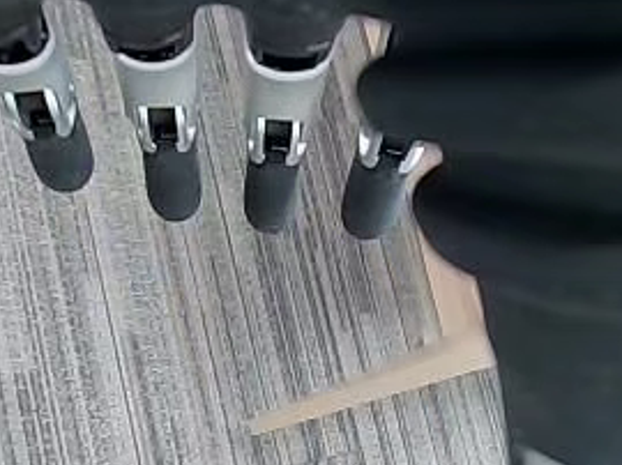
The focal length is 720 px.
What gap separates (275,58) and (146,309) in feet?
2.015

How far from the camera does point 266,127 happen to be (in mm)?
163

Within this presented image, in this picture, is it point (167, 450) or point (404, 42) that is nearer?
point (404, 42)

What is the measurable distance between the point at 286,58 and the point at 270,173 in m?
0.040

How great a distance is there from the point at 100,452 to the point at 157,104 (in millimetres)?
549

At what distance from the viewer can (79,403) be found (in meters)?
0.635

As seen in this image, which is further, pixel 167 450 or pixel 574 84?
pixel 167 450

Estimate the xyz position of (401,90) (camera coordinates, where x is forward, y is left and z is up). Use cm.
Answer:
(6.7, -0.7, 1.1)

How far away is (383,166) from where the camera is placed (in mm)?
162

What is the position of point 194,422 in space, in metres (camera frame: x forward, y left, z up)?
(0.706, 0.116, -0.190)

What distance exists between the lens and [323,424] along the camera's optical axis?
2.663 feet

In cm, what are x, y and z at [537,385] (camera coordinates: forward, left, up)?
(6.8, -2.1, -1.4)

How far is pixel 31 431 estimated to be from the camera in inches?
23.40

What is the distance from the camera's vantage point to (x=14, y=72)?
0.126 m

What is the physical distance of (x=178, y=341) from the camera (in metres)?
0.734

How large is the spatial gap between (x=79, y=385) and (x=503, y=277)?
0.637m

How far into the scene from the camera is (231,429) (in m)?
0.730

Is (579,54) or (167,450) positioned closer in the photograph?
(579,54)

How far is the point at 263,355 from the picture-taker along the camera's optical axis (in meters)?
0.799

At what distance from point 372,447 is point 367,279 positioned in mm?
226

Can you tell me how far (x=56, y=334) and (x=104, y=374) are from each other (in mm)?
59
